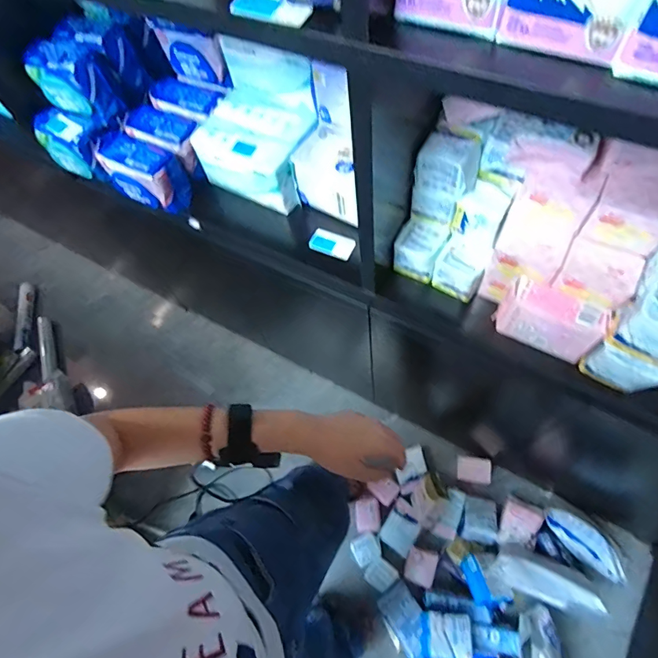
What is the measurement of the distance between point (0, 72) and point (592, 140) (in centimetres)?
142.1

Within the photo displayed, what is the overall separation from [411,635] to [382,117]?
113.1 centimetres

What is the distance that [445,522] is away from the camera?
1.107 metres

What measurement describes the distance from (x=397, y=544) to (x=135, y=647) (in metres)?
1.080

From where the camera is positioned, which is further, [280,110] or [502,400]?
[502,400]

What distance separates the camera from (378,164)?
64.7 centimetres

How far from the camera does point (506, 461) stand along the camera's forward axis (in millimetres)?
1315

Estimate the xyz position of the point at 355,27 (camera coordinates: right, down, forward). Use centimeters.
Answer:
(2.3, -25.8, 37.1)

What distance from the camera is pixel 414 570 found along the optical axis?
1.075 m

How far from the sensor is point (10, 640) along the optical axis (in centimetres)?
14.5

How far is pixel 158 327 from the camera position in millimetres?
1737

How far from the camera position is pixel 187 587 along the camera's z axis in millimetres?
234

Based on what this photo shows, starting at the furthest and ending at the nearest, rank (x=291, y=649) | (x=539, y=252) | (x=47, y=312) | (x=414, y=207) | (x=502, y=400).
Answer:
(x=47, y=312)
(x=502, y=400)
(x=414, y=207)
(x=539, y=252)
(x=291, y=649)

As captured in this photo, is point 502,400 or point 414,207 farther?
point 502,400

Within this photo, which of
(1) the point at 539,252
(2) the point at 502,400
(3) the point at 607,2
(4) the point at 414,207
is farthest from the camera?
(2) the point at 502,400

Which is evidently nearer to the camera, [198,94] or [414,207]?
[414,207]

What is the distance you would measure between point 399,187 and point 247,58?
0.399m

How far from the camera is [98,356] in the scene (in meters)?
1.742

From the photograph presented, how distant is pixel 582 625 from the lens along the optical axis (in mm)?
1031

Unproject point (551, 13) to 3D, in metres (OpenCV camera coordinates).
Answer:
(0.164, -0.233, 0.319)

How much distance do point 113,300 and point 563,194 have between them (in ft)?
5.534

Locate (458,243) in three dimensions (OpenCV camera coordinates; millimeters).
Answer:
(209, -137, 679)

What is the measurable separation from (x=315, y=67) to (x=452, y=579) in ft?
3.914
